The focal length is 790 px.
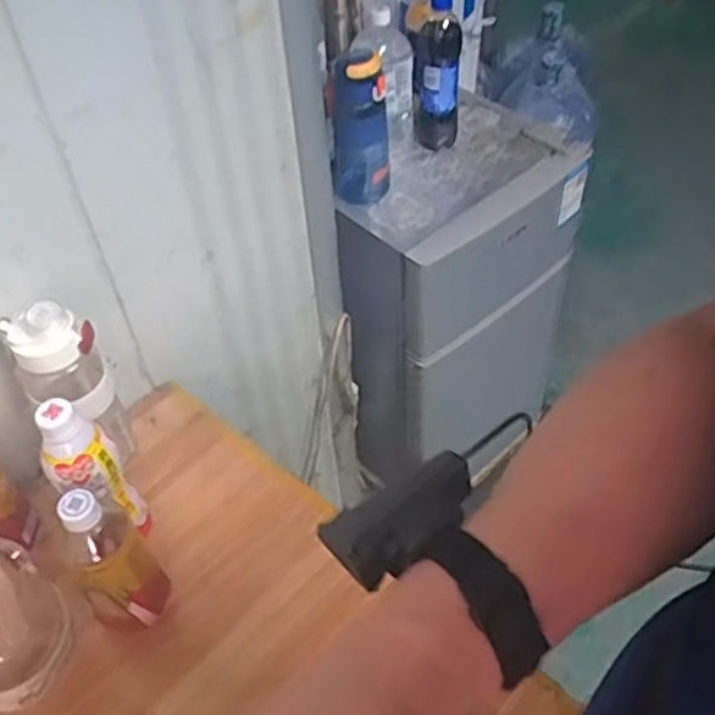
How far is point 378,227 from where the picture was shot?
1.140 metres

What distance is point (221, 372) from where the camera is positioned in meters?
1.037

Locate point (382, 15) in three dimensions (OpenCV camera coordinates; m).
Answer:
(0.035, -0.482, 1.118)

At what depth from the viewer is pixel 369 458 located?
157.2 centimetres

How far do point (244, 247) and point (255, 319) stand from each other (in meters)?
0.140

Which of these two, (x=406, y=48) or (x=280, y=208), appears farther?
(x=406, y=48)

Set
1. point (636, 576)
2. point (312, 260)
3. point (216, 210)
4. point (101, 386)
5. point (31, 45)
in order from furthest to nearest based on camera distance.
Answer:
1. point (312, 260)
2. point (216, 210)
3. point (101, 386)
4. point (31, 45)
5. point (636, 576)

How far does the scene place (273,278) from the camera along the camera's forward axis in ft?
3.349

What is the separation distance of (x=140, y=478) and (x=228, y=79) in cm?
44.2

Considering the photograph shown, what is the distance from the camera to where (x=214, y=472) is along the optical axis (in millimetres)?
896

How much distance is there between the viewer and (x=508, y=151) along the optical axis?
1.266 meters

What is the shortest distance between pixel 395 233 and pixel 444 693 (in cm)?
86.5

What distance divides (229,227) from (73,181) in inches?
8.39

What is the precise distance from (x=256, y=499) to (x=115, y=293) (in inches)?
10.46

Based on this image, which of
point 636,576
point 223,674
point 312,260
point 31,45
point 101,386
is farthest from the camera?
point 312,260

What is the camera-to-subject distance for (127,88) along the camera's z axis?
71.1cm

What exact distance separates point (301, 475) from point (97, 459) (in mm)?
590

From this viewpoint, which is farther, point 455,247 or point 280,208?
point 455,247

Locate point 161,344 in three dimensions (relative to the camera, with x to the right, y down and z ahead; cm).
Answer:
(-23.0, -1.5, 92.4)

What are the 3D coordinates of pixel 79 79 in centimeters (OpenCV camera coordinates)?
(-23.8, -23.8, 67.7)

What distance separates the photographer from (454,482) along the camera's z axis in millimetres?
389

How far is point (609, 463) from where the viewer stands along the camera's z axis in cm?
36.7

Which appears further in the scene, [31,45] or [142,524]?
[142,524]
